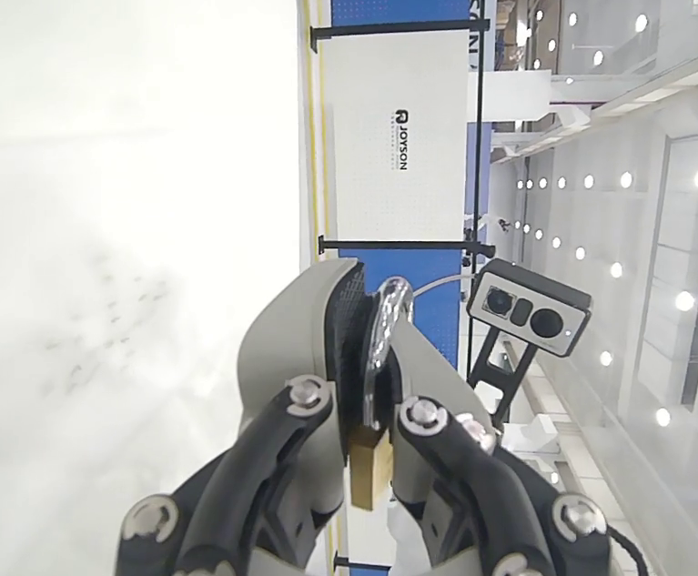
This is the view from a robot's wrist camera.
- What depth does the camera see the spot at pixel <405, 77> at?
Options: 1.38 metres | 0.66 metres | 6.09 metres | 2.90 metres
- 2.90 metres
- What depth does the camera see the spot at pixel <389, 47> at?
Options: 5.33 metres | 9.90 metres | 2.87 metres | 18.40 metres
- 2.87 metres
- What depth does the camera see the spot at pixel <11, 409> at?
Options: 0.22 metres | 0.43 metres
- 0.22 metres
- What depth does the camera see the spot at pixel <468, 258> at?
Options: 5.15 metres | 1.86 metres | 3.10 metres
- 3.10 metres
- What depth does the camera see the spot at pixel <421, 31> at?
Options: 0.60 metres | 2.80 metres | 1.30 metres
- 2.80 metres
